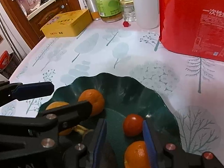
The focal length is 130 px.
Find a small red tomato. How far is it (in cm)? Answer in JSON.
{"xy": [133, 128], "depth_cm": 15.7}
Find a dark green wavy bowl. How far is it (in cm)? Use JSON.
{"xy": [119, 78], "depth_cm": 20.4}
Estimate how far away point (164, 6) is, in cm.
17.1
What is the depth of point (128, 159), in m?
0.126
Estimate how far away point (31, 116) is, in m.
0.225
